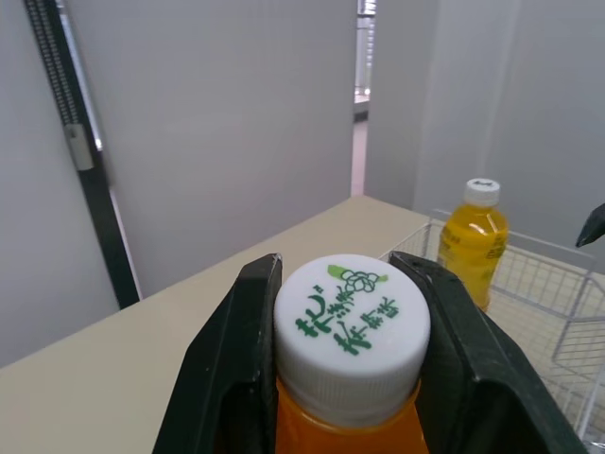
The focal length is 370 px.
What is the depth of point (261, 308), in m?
0.07
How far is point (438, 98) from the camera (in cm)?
91.3
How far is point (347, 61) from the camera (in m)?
1.03
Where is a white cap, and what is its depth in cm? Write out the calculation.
Location: (354, 322)
Edges: (352, 255), (352, 427)
Apparent span = 427 - 255 = 172 px
Actual span ~ 3.5 cm
Depth = focal length * actual span / apparent span = 370 * 3.5 / 172 = 7.5 cm
